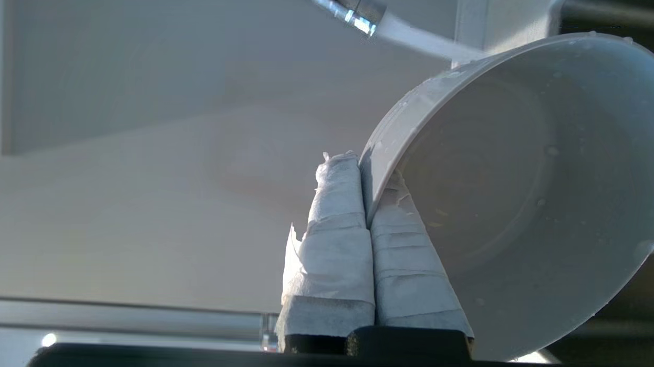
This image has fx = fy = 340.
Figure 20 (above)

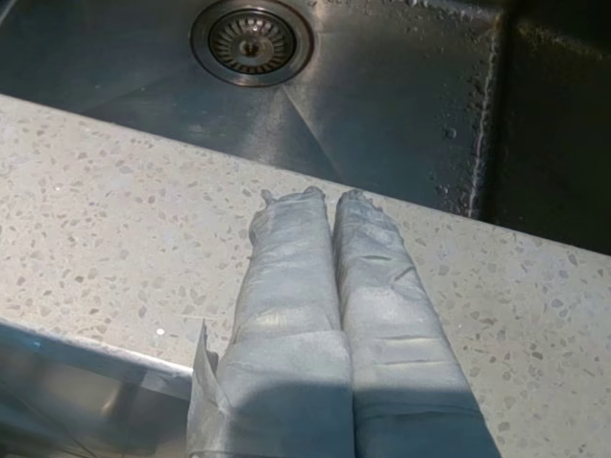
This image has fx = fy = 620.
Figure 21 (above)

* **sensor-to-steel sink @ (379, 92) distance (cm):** 60.0
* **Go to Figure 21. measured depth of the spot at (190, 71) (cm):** 59.0
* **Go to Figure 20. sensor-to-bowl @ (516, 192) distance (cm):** 17.4
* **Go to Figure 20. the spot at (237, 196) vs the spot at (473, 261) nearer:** spot at (473, 261)
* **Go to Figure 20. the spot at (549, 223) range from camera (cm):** 17.4
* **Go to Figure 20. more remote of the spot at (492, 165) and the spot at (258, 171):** spot at (258, 171)
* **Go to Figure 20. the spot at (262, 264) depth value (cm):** 59.4
